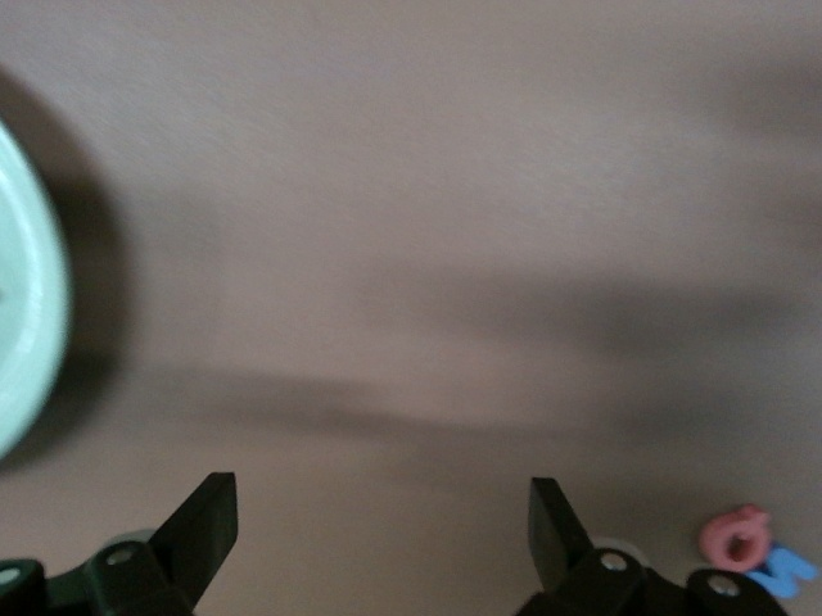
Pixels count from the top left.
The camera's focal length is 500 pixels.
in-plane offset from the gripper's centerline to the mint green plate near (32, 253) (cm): 13.6 left, 8.3 up
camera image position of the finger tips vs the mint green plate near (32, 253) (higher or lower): lower
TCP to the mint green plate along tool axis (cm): 3.1
